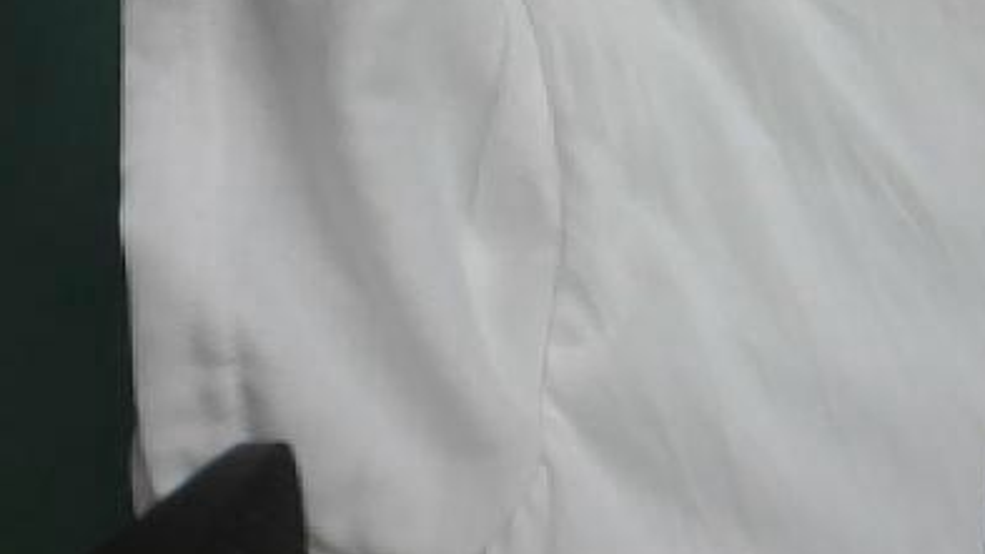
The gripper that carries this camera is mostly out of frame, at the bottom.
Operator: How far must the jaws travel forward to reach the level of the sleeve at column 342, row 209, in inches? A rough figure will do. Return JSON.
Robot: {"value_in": 6}
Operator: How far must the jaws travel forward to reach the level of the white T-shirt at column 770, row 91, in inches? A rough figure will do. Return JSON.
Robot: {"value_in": 7}
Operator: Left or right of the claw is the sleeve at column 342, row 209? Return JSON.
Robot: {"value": "left"}
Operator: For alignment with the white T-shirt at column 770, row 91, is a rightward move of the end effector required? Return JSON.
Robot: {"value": true}
